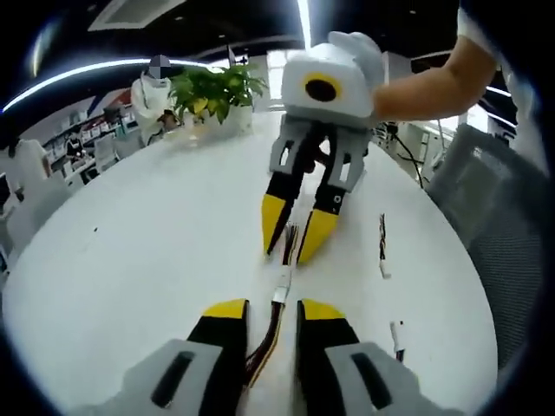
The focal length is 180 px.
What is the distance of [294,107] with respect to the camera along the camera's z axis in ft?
0.462

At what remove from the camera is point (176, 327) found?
0.111 m

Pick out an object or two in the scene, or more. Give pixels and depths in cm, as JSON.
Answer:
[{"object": "small white JST connectors", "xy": [281, 293], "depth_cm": 13.7}, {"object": "round white worktop", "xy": [130, 251], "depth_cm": 17.7}]

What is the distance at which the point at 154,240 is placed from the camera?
19.5 cm

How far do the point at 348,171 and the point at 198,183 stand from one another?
270mm

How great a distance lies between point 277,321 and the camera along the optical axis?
4.65 inches

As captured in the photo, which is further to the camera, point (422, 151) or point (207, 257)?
point (422, 151)

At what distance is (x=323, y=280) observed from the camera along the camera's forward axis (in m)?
0.147

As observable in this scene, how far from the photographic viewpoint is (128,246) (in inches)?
7.29

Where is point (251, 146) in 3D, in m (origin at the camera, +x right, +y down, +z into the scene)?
(-0.068, -0.196, 0.493)

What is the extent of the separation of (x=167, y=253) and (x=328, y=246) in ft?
0.572

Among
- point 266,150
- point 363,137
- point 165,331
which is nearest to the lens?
point 165,331

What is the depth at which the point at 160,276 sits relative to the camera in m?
0.152

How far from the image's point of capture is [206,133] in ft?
1.946

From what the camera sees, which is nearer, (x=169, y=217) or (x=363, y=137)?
(x=363, y=137)

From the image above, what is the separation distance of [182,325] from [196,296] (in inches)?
1.17

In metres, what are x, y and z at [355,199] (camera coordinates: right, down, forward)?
(0.115, -0.023, 0.247)

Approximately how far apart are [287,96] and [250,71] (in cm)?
58.6
